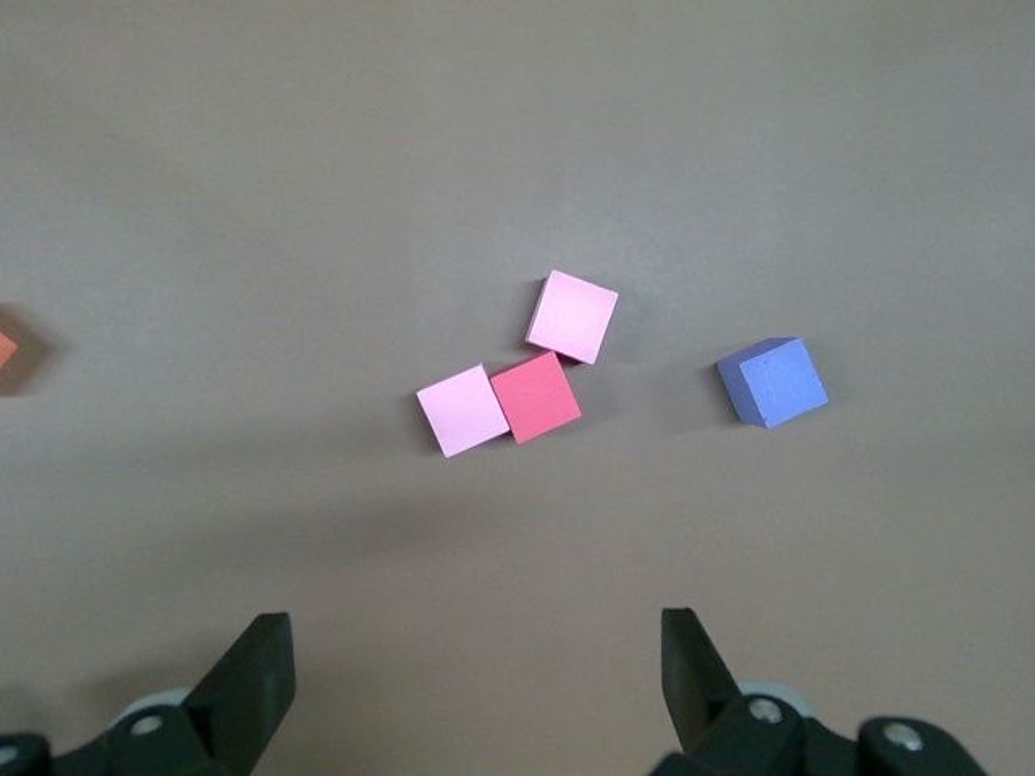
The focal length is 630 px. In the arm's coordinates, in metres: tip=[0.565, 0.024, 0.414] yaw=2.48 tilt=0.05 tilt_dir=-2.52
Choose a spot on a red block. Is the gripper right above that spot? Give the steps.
Red block: at (534, 392)
Where the gripper would land: (498, 431)
Error right in the picture: about 0.030 m
Error up in the picture: about 0.033 m
Picture right, in the arm's axes = (cos(yaw), sin(yaw)) = (cos(2.48), sin(2.48)) = (-0.789, 0.614)
Picture up, in the arm's axes = (-sin(yaw), cos(yaw)) = (-0.614, -0.789)
Move = error right * picture right + error up * picture up = 0.030 * (-0.789, 0.614) + 0.033 * (-0.614, -0.789) = (-0.044, -0.008) m
Goal = tip + move = (0.565, 0.024) + (-0.044, -0.008) = (0.521, 0.016) m
Length of the move = sqrt((-0.044)^2 + (-0.008)^2) = 0.045 m
Lined up (within 0.02 m)? 0.045 >= 0.02, so no
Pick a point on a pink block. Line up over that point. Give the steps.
Pink block: at (573, 311)
Where the gripper would land: (498, 431)
Error right in the picture: about 0.063 m
Error up in the picture: about 0.098 m
Picture right, in the arm's axes = (cos(yaw), sin(yaw)) = (cos(2.48), sin(2.48)) = (-0.789, 0.614)
Picture up, in the arm's axes = (-sin(yaw), cos(yaw)) = (-0.614, -0.789)
Move = error right * picture right + error up * picture up = 0.063 * (-0.789, 0.614) + 0.098 * (-0.614, -0.789) = (-0.110, -0.039) m
Goal = tip + move = (0.565, 0.024) + (-0.110, -0.039) = (0.455, -0.015) m
Length of the move = sqrt((-0.110)^2 + (-0.039)^2) = 0.117 m
Lined up to begin with (within 0.02 m)? 0.117 >= 0.02, so no
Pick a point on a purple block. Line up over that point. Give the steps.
Purple block: at (770, 379)
Where the gripper would land: (498, 431)
Error right in the picture: about 0.230 m
Error up in the picture: about 0.041 m
Picture right, in the arm's axes = (cos(yaw), sin(yaw)) = (cos(2.48), sin(2.48)) = (-0.789, 0.614)
Picture up, in the arm's axes = (-sin(yaw), cos(yaw)) = (-0.614, -0.789)
Move = error right * picture right + error up * picture up = 0.230 * (-0.789, 0.614) + 0.041 * (-0.614, -0.789) = (-0.207, 0.109) m
Goal = tip + move = (0.565, 0.024) + (-0.207, 0.109) = (0.358, 0.133) m
Length of the move = sqrt((-0.207)^2 + 0.109^2) = 0.234 m
Lined up to begin with (within 0.02 m)? 0.234 >= 0.02, so no
